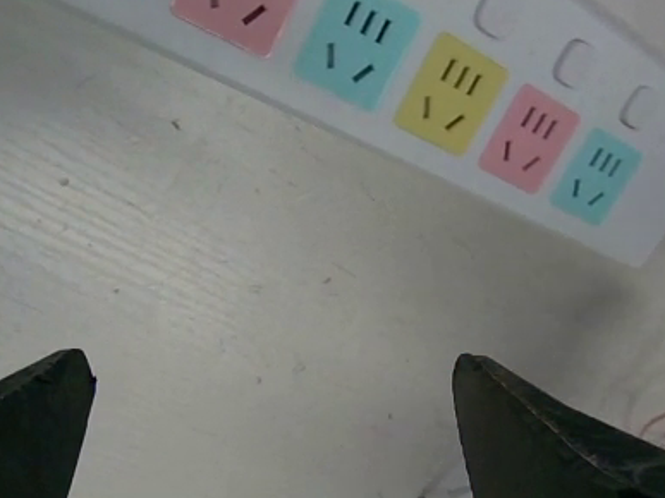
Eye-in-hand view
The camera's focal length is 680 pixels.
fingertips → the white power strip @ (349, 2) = 12.3 cm
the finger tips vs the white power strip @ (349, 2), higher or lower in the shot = lower
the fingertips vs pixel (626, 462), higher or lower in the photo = higher
